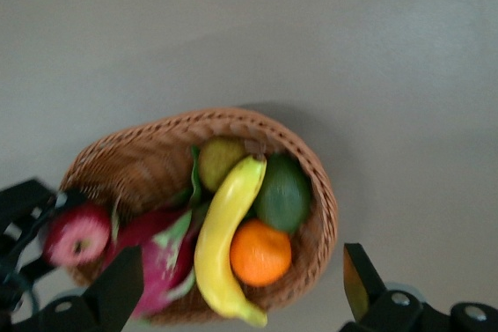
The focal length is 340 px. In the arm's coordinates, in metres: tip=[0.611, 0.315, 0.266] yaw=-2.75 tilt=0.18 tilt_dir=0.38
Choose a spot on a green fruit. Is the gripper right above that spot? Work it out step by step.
Green fruit: pixel (282, 203)
Where the gripper would land: (288, 159)
Offset right in the picture ≈ -0.004 m
Offset up in the picture ≈ -0.043 m
Picture right, in the arm's axes = (cos(yaw), sin(yaw)) = (cos(-2.75), sin(-2.75)) = (-0.924, -0.382)
Picture up, in the arm's axes = (-sin(yaw), cos(yaw)) = (0.382, -0.924)
Move = offset right * picture right + offset up * picture up = -0.004 * (-0.924, -0.382) + (-0.043) * (0.382, -0.924) = (-0.013, 0.041) m
Target = tip + move = (0.611, 0.315) + (-0.013, 0.041) = (0.598, 0.356) m
Length of the move = sqrt((-0.013)^2 + 0.041^2) = 0.043 m
Lined up (within 0.02 m)? 0.043 >= 0.02, so no
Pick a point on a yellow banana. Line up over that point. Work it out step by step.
Yellow banana: pixel (220, 288)
Where the gripper would land: (288, 159)
Offset right in the picture ≈ -0.069 m
Offset up in the picture ≈ -0.134 m
Picture right, in the arm's axes = (cos(yaw), sin(yaw)) = (cos(-2.75), sin(-2.75)) = (-0.924, -0.382)
Picture up, in the arm's axes = (-sin(yaw), cos(yaw)) = (0.382, -0.924)
Move = offset right * picture right + offset up * picture up = -0.069 * (-0.924, -0.382) + (-0.134) * (0.382, -0.924) = (0.013, 0.150) m
Target = tip + move = (0.611, 0.315) + (0.013, 0.150) = (0.624, 0.465) m
Length of the move = sqrt(0.013^2 + 0.150^2) = 0.151 m
Lined up already (within 0.02 m)? 0.151 >= 0.02, so no
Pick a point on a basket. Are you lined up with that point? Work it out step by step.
Basket: pixel (137, 165)
Where the gripper would land: (288, 159)
Offset right in the picture ≈ -0.201 m
Offset up in the picture ≈ -0.021 m
Picture right, in the arm's axes = (cos(yaw), sin(yaw)) = (cos(-2.75), sin(-2.75)) = (-0.924, -0.382)
Picture up, in the arm's axes = (-sin(yaw), cos(yaw)) = (0.382, -0.924)
Move = offset right * picture right + offset up * picture up = -0.201 * (-0.924, -0.382) + (-0.021) * (0.382, -0.924) = (0.178, 0.096) m
Target = tip + move = (0.611, 0.315) + (0.178, 0.096) = (0.789, 0.411) m
Length of the move = sqrt(0.178^2 + 0.096^2) = 0.202 m
Lined up (within 0.02 m)? 0.202 >= 0.02, so no
